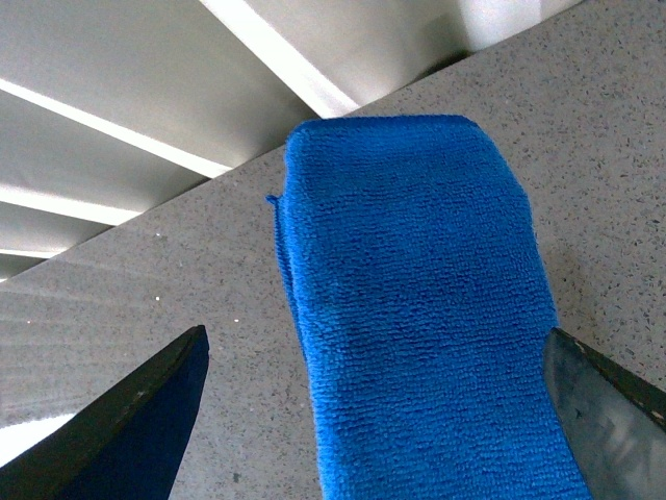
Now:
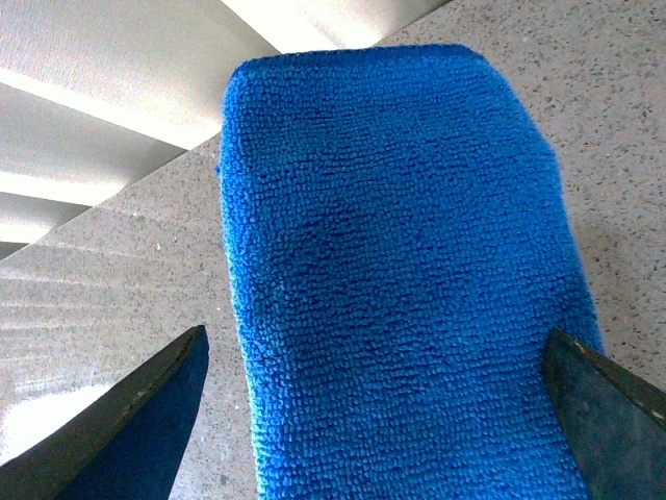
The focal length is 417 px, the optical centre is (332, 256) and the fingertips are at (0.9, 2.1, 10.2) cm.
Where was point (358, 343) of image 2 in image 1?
[390, 323]
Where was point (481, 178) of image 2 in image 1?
[475, 211]
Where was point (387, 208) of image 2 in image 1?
[410, 231]
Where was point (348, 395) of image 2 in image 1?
[384, 359]
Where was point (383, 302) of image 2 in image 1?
[408, 295]
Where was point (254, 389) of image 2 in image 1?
[315, 356]
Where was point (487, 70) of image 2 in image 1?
[479, 134]
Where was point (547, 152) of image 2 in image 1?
[522, 195]
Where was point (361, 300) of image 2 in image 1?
[392, 294]
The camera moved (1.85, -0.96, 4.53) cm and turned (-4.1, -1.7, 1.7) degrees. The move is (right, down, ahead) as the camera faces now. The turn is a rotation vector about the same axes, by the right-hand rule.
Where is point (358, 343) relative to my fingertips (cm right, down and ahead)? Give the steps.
In image 1: (390, 323)
Lens distortion: small
With the camera's turn undone = (390, 323) rotated by (4.1, 1.7, -1.7) degrees = (404, 291)
Parallax in y = 291 − 343 = -52 px
Pixels from centre = 291 − 256 = 35 px
Depth = (focal length × move down − pixels from centre × move ahead) ÷ parallax = (417 × (-0.96) − 35 × 4.53) ÷ (-52) = (-400.32 − 158.55) ÷ (-52) = -558.87 ÷ (-52) = 10.7 cm
Right of the camera = (x − centre x) × depth ÷ focal length = (358 − 332) × 10.7 ÷ 417 = 0.7 cm
Down from the camera = (y − centre y) × depth ÷ focal length = (343 − 256) × 10.7 ÷ 417 = 2.2 cm
Offset = (right, down, depth) − fingertips = (0.7, 2.2, 10.7) − (0.9, 2.1, 10.2) = (-0.2, 0.1, 0.5) cm
Between the fingers? yes
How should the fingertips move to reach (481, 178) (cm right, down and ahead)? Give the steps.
In image 1: (475, 211)
Lens distortion: small
With the camera's turn undone = (475, 211) rotated by (4.1, 1.7, -1.7) degrees = (489, 175)
Parallax in x = 489 − 481 = 8 px, too small to triangulate
Estimated depth ≈ 11.6 cm
Right of the camera = (x − centre x) × depth ÷ focal length = (481 − 332) × 11.6 ÷ 417 = 4.1 cm
Down from the camera = (y − centre y) × depth ÷ focal length = (178 − 256) × 11.6 ÷ 417 = -2.2 cm
Offset = (right, down, depth) − fingertips = (4.1, -2.2, 11.6) − (0.9, 2.1, 10.2) = (3.2, -4.3, 1.4) cm
Between the fingers? no
